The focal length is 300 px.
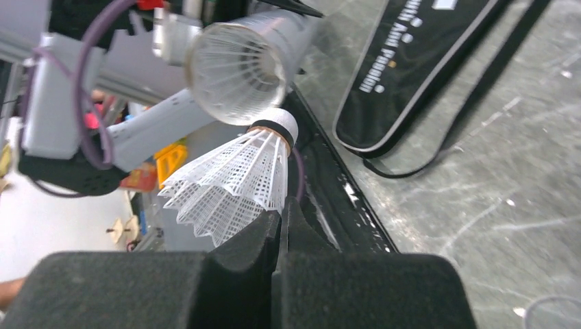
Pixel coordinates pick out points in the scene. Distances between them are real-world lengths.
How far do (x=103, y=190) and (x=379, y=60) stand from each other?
18.16 inches

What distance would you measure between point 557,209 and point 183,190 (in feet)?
1.118

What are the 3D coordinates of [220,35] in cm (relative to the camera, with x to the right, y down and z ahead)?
(-4.6, -7.8, 18.1)

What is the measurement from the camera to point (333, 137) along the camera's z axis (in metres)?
0.478

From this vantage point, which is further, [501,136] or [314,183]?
[314,183]

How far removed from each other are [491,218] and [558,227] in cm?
5.5

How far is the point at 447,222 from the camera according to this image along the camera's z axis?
0.346 meters

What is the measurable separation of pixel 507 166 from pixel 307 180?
10.70 inches

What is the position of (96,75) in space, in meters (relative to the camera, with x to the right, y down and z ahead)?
(-0.236, -0.104, 0.349)

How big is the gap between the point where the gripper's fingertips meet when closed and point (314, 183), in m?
0.335

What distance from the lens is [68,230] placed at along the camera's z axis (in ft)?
7.166

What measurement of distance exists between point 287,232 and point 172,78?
2.507 feet

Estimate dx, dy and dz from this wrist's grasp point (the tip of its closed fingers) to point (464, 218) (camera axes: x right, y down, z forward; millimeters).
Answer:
(197, 45, 186)

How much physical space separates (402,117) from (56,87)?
1.369 feet

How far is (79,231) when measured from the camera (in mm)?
2233

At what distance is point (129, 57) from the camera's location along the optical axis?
0.665m

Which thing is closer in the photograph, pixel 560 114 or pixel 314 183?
pixel 560 114

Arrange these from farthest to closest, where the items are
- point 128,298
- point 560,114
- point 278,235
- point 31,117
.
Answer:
point 31,117 → point 560,114 → point 278,235 → point 128,298

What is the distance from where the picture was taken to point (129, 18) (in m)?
0.310

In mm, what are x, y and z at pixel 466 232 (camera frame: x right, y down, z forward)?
(192, 77, 331)

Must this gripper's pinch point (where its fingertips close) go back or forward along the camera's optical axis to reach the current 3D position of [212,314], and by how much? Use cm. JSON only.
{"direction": "back", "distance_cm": 11.2}

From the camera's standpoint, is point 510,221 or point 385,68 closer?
point 510,221

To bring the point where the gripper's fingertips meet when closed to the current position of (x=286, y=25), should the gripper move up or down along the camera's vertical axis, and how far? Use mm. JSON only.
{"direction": "up", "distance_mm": 136}

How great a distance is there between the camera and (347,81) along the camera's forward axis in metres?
0.483

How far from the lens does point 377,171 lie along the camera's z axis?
15.78 inches

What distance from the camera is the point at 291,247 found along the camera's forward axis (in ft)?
0.264

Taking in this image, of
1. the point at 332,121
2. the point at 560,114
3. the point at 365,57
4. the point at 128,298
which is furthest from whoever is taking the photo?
the point at 332,121
